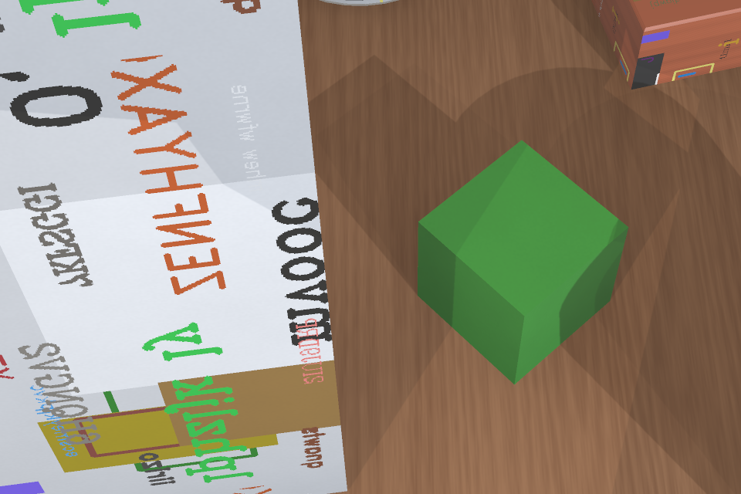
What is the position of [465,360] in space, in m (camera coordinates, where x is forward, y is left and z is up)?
(0.384, -0.027, -0.032)

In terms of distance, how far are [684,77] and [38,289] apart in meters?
0.25

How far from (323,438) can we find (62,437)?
0.06 meters

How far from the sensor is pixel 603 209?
363mm

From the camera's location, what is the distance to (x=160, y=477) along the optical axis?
1.115 ft

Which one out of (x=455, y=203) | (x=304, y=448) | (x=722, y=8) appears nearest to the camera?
(x=304, y=448)

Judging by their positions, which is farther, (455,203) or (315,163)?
(315,163)

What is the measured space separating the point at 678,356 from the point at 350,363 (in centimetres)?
9.2

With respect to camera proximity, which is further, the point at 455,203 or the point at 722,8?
the point at 722,8

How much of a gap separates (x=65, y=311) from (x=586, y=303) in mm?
162

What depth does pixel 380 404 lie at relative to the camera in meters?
0.38

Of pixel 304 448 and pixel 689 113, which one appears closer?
pixel 304 448

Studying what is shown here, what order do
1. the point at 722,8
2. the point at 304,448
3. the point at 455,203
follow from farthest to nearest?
the point at 722,8 > the point at 455,203 > the point at 304,448

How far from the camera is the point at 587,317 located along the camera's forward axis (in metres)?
0.39

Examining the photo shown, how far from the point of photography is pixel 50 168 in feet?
0.75

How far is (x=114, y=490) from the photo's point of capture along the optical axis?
34.3 centimetres

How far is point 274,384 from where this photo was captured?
30.5cm

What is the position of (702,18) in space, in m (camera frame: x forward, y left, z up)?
(0.410, -0.100, 0.068)

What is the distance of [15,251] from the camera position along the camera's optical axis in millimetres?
247

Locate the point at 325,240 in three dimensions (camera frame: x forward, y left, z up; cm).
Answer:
(40.6, 1.3, 0.2)

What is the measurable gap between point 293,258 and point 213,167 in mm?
34

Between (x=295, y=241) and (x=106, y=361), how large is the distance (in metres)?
0.06

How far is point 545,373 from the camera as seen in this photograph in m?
0.38
